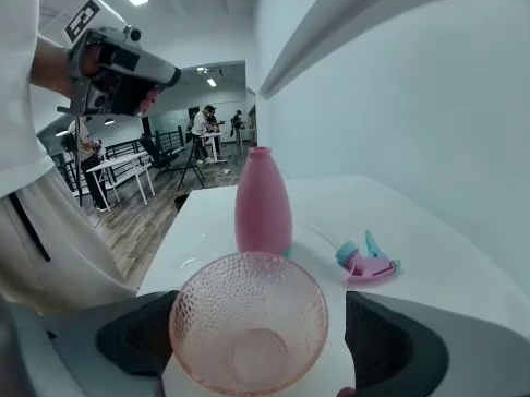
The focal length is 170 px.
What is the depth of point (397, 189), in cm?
44.2
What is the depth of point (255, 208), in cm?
19.7
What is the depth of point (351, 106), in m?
0.603
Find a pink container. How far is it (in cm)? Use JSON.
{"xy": [263, 208], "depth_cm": 19.7}
